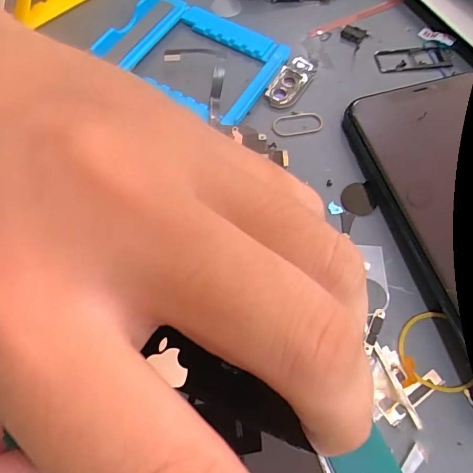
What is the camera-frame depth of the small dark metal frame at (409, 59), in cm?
22.1
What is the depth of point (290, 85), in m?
0.207
